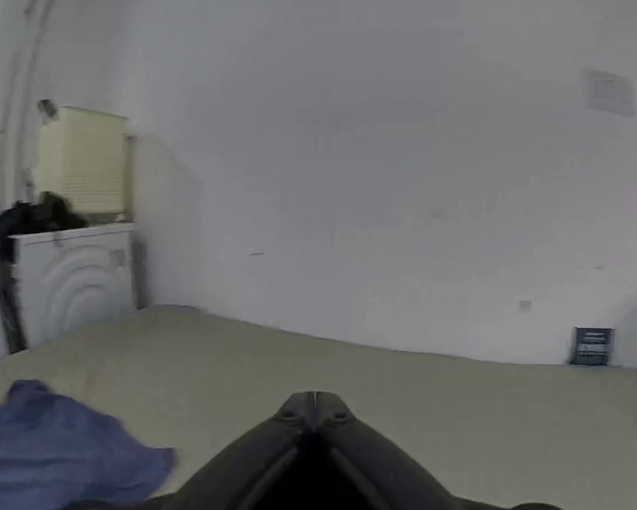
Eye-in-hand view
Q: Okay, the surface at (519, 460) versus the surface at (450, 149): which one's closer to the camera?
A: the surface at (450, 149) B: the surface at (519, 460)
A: B
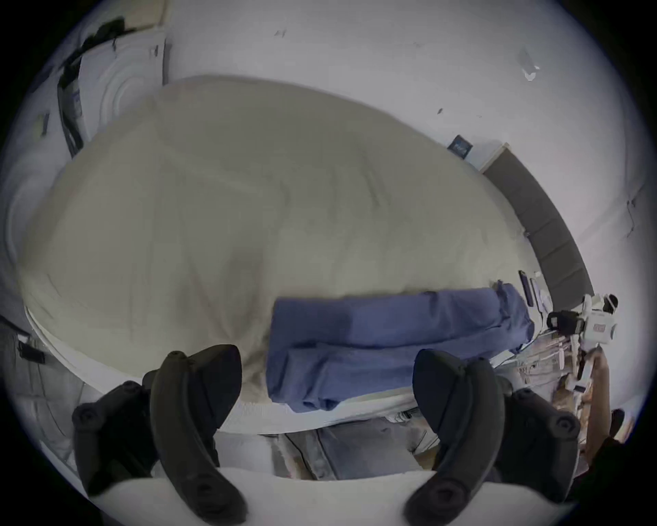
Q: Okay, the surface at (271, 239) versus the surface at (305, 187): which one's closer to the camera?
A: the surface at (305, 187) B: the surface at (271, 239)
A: B
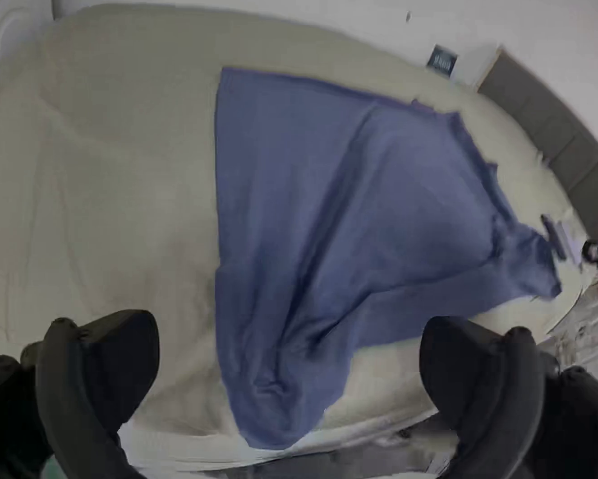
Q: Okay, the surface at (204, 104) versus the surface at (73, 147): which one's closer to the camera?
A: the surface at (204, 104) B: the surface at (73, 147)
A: B
